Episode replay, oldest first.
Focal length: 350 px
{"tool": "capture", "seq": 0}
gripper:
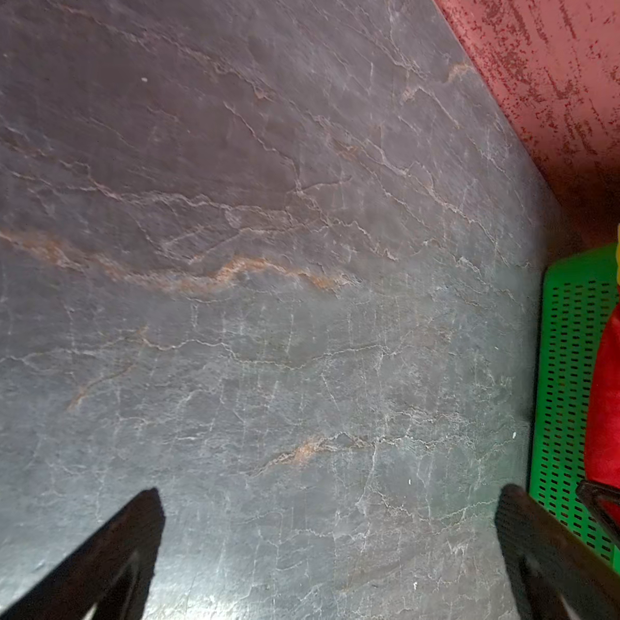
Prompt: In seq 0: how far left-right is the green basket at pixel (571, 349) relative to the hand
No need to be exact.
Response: Maybe 27 centimetres right.

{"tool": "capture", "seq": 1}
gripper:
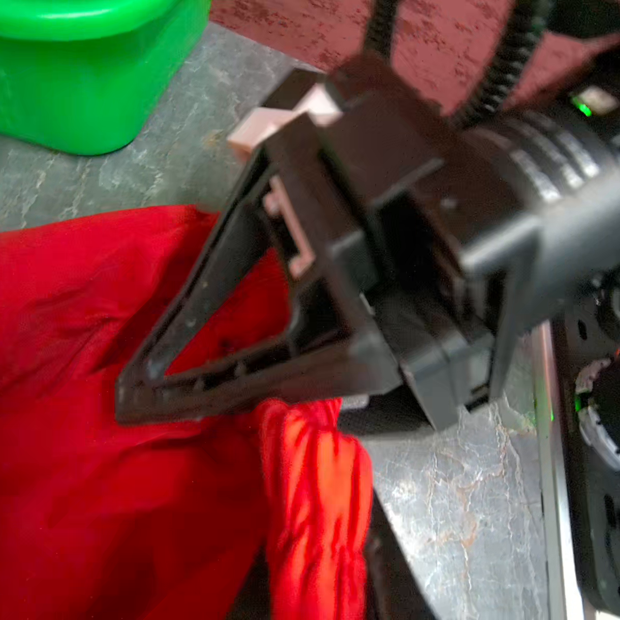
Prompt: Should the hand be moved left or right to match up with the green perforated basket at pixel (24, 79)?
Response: Left, judging by the image.

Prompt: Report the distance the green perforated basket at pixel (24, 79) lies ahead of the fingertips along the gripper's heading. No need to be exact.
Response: Estimated 14 centimetres.

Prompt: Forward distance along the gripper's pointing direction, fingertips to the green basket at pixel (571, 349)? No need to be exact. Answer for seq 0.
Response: About 25 centimetres, forward only.

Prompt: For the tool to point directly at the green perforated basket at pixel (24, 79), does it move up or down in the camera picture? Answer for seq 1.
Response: Up, toward the green perforated basket at pixel (24, 79).

